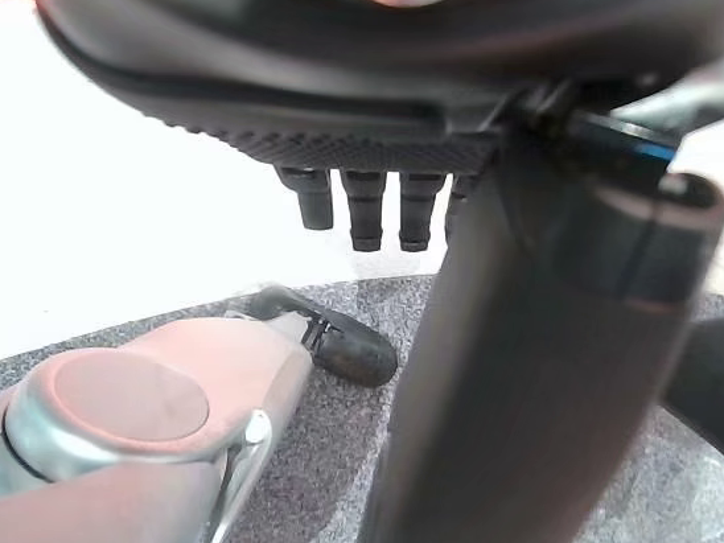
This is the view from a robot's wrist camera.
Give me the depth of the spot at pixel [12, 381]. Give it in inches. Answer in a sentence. The spot at pixel [12, 381] appears at a camera distance of 18.5 in.
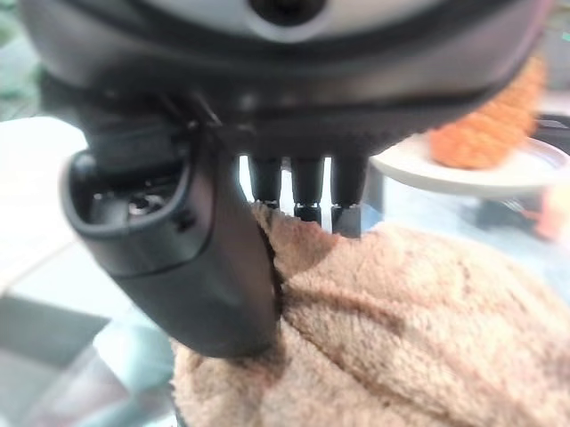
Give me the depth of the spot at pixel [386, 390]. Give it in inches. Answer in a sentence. The spot at pixel [386, 390] appears at a camera distance of 2.8 in.
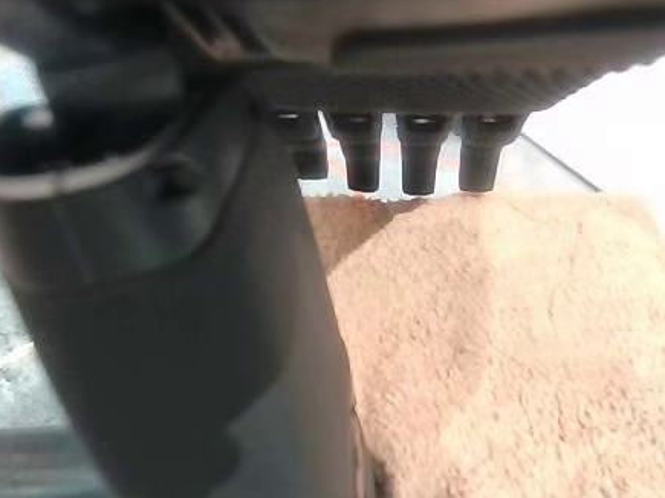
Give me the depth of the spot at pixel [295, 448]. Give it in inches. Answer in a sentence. The spot at pixel [295, 448] appears at a camera distance of 3.1 in.
